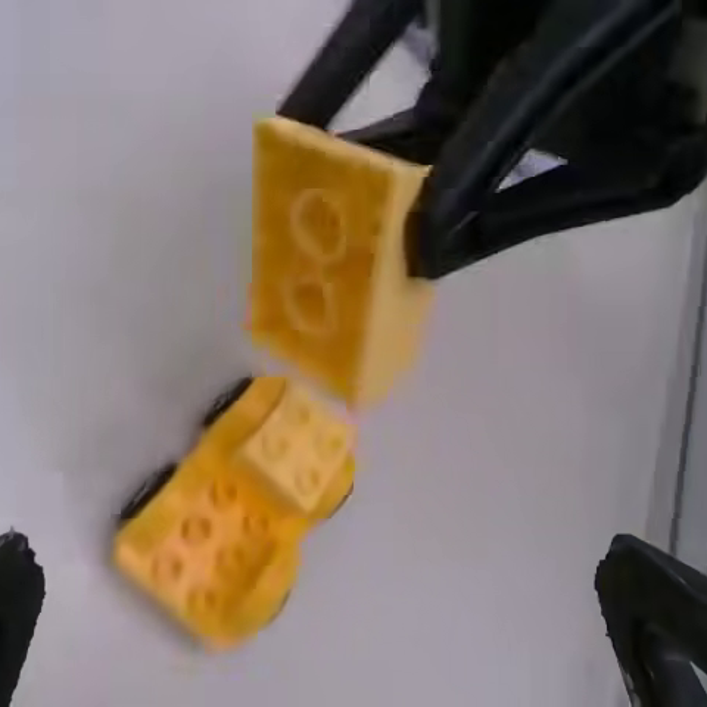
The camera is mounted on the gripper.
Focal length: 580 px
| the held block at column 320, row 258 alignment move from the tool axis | 0.0in to the right, then 1.7in up |
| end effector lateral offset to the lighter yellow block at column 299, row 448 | 0.2in to the left |
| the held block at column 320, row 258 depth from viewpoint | 4.0in |
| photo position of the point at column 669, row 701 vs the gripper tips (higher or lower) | lower |
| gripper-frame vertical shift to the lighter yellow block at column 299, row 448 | 1.9in down |
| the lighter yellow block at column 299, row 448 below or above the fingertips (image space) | above |
